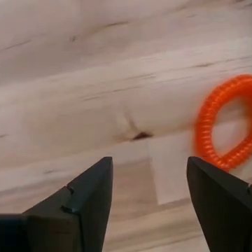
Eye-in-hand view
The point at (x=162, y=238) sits 17.2 cm from the camera.
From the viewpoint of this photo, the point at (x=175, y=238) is 17.3 cm away.
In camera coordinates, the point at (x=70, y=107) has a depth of 13.9 cm.
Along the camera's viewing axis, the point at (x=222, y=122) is 15.0 cm out.
